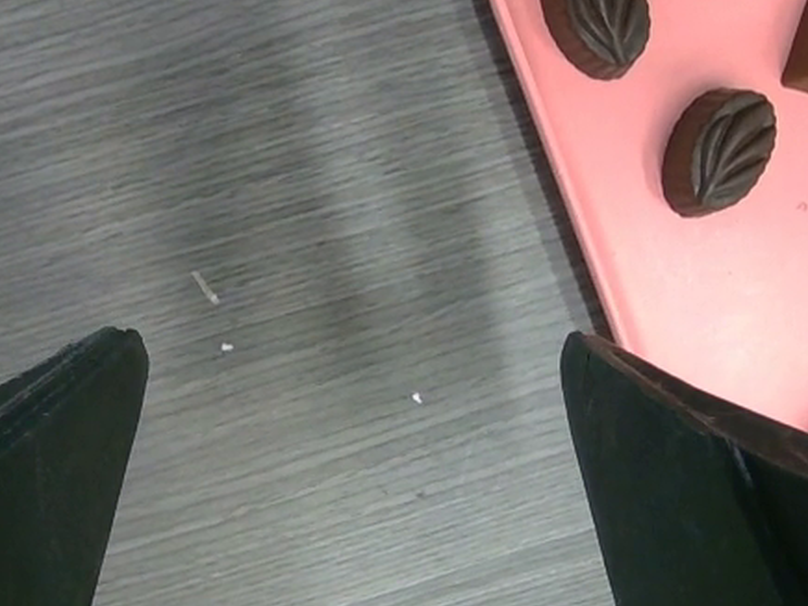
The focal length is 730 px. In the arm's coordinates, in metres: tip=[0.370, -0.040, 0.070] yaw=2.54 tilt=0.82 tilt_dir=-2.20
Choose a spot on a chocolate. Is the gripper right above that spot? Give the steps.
Chocolate: at (719, 151)
Spot straight below the gripper: (347, 314)
Offset right in the image ≈ 0.097 m
Offset up in the image ≈ 0.045 m
Image right, in the arm's axes = (cos(yaw), sin(yaw)) = (cos(2.54), sin(2.54)) = (-0.824, 0.566)
Image up, in the arm's axes = (-sin(yaw), cos(yaw)) = (-0.566, -0.824)
Move = offset right × image right + offset up × image up = 0.097 × (-0.824, 0.566) + 0.045 × (-0.566, -0.824) = (-0.105, 0.018) m
New position = tip + move = (0.370, -0.040) + (-0.105, 0.018) = (0.265, -0.022) m
Length of the move = √((-0.105)² + 0.018²) = 0.107 m
Lined up (within 0.02 m)? 0.107 ≥ 0.02, so no
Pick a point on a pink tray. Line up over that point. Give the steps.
Pink tray: at (771, 303)
Spot straight below the gripper: (347, 314)
Offset right in the image ≈ 0.121 m
Offset up in the image ≈ 0.003 m
Image right, in the arm's axes = (cos(yaw), sin(yaw)) = (cos(2.54), sin(2.54)) = (-0.824, 0.566)
Image up, in the arm's axes = (-sin(yaw), cos(yaw)) = (-0.566, -0.824)
Move = offset right × image right + offset up × image up = 0.121 × (-0.824, 0.566) + 0.003 × (-0.566, -0.824) = (-0.101, 0.066) m
New position = tip + move = (0.370, -0.040) + (-0.101, 0.066) = (0.269, 0.026) m
Length of the move = √((-0.101)² + 0.066²) = 0.121 m
Already lined up (within 0.02 m)? 0.121 ≥ 0.02, so no
